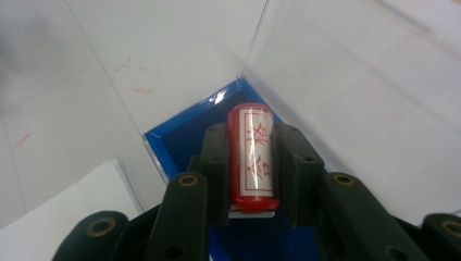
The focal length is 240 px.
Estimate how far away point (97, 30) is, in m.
0.241
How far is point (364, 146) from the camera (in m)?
0.164
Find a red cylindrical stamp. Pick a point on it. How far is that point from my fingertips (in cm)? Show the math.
Where the fingertips would meet: pixel (248, 144), depth ≈ 11.2 cm
Red cylindrical stamp: pixel (253, 198), depth ≈ 8.3 cm
Forward = object depth - fingertip depth = 8.3 - 11.2 = -2.9 cm
Right of the fingertips ≈ 0.0 cm
Down from the fingertips ≈ 1.7 cm
Distance = √(forward² + right² + down²) = √((-2.9)² + 0.0² + 1.7²) = 3.4 cm
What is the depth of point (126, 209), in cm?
15.5
